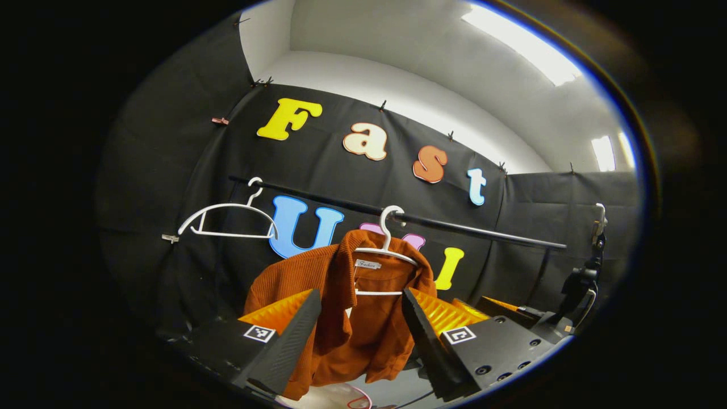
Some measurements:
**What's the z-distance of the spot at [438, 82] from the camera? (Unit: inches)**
62in.

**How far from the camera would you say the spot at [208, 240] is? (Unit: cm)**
66cm.

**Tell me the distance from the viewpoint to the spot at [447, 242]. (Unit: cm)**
86cm.

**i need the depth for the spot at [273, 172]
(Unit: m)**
0.76m.

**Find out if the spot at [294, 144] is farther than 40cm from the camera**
Yes.

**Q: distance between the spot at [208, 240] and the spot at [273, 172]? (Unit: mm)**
535mm.

